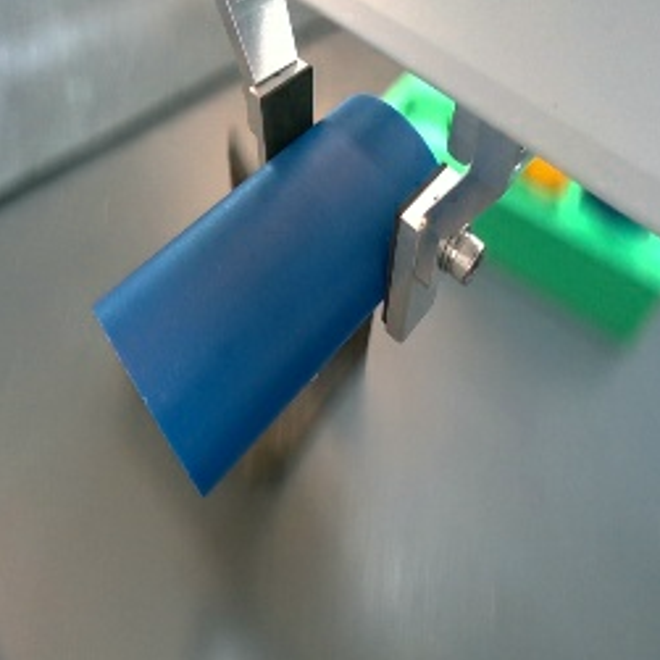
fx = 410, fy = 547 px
distance from the surface at (361, 550) to the peg @ (259, 298)? I need it in centimetres. Round it. Answer: 14 cm
Would the peg @ (259, 298) be farther from the viewpoint than the surface at (564, 248)? Answer: no
How far is the surface at (164, 111) from me, looking through this camera? I need it in centimetres. Round it. Answer: 41 cm
Is the surface at (398, 566) more than 42 cm from where the picture was taken? Answer: no
Check whether the distance from the camera to the surface at (190, 59) is below 80 cm. Answer: yes
Let me know how far beyond the surface at (361, 550) the surface at (138, 19) sits along the viewing direction. I need it in centimetres. Round it. Answer: 18 cm
